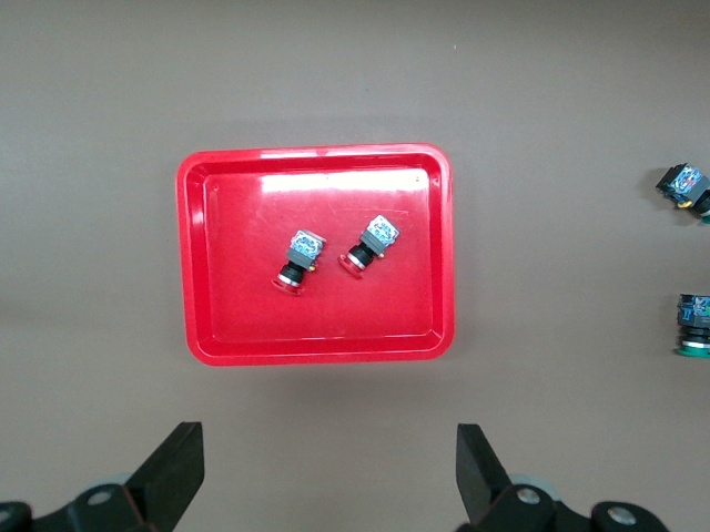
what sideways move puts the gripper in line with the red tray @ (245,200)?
left: 13.3 centimeters

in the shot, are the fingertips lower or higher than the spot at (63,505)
higher

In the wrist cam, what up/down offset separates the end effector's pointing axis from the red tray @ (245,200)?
up: 11.8 centimeters

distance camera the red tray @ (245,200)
54.4 centimeters

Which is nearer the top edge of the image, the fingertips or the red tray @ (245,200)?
the red tray @ (245,200)

